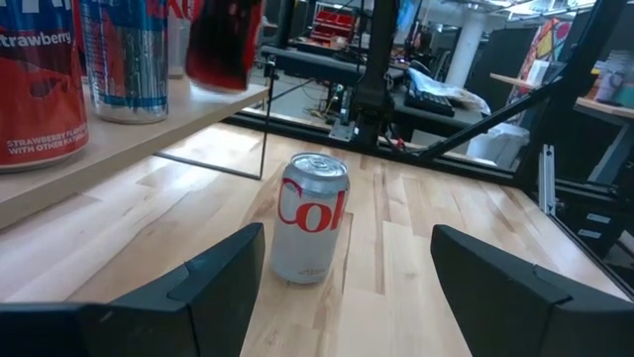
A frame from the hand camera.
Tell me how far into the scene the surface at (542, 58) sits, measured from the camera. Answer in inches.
Approximately 125.9 in.
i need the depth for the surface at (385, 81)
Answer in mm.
About 658 mm from the camera.
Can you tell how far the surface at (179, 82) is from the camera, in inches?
Looks like 15.6 in.
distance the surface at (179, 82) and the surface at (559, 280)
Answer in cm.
It comes to 42.3 cm.
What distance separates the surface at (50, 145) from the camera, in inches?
The surface at (50, 145) sits about 6.0 in away.
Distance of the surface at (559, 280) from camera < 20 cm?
Yes
